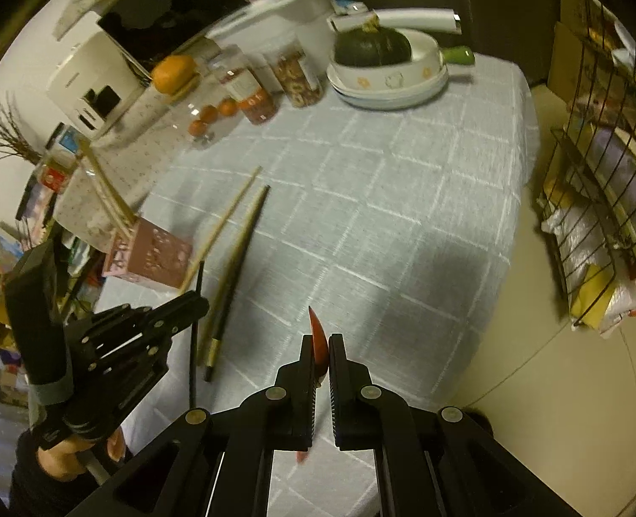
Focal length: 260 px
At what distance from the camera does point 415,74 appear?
0.234 metres
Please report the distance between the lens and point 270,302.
0.258 metres
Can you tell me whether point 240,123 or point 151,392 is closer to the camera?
point 151,392
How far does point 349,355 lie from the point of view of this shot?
0.211 metres
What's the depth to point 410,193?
0.244 metres
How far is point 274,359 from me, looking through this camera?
0.233 metres
